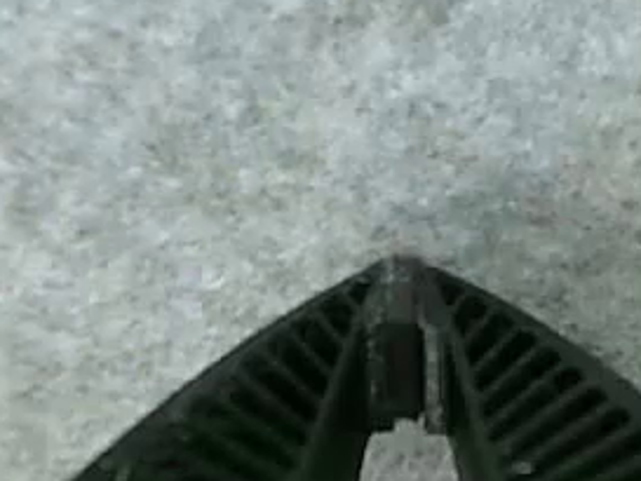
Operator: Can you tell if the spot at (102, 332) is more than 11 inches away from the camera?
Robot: no
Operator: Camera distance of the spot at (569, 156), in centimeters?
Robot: 11.4 centimeters
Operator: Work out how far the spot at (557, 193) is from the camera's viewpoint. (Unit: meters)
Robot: 0.116 meters
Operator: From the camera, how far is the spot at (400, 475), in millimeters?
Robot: 131 millimeters
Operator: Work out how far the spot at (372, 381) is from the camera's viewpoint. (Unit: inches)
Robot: 4.5 inches
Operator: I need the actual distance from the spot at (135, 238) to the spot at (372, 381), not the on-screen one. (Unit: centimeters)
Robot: 3.1 centimeters
